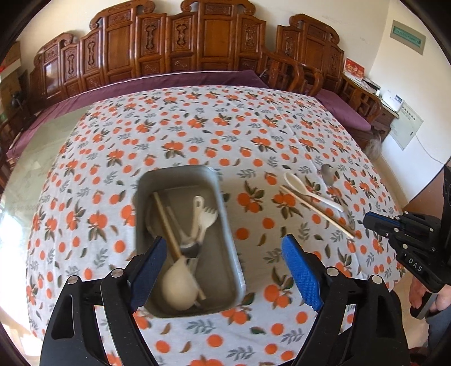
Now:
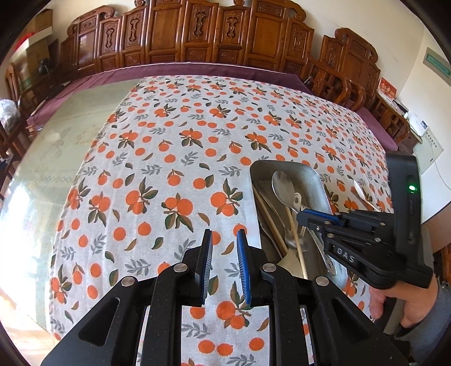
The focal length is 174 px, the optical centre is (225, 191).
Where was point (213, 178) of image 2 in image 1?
[125, 193]
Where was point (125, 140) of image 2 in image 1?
[69, 169]
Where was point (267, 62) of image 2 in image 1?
[220, 63]
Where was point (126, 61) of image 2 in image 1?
[88, 84]
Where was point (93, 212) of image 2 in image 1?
[47, 232]
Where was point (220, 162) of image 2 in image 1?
[133, 177]
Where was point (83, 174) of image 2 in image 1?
[42, 202]
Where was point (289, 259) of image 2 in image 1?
[179, 264]
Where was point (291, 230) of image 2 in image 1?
[190, 235]
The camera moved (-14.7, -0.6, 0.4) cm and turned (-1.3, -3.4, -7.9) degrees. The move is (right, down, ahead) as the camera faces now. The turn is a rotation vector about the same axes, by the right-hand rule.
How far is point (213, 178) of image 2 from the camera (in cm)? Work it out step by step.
Same point in image 1: (125, 193)
Lens distortion: too large to triangulate
Depth: about 29.0 cm
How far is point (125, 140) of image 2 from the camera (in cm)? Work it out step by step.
Same point in image 1: (69, 169)
Lens distortion: too large to triangulate
Depth: about 31.5 cm
